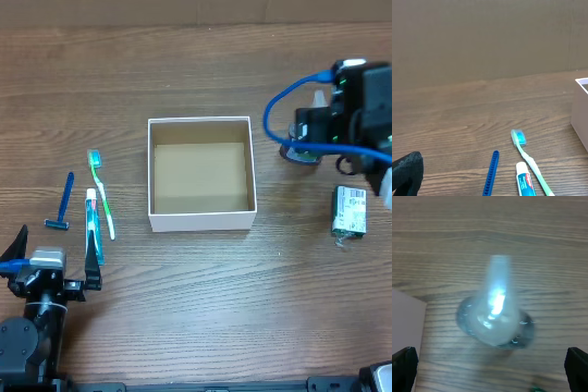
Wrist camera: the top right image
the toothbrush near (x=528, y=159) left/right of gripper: right
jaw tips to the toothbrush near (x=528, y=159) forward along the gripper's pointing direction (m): 0.145
